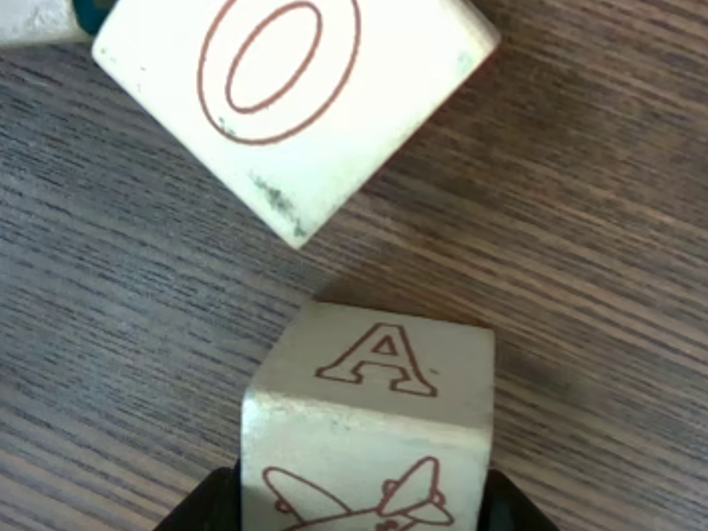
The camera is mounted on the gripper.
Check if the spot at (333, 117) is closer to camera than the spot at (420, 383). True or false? True.
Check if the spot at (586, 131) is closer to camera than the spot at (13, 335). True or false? True.
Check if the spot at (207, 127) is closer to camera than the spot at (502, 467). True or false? True.
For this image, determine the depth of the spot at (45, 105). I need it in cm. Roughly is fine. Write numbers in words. Ten centimetres.
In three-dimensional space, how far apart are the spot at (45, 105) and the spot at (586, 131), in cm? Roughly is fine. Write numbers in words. Eight centimetres.
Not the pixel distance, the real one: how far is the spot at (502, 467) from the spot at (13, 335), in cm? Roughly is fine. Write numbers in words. Nine centimetres.
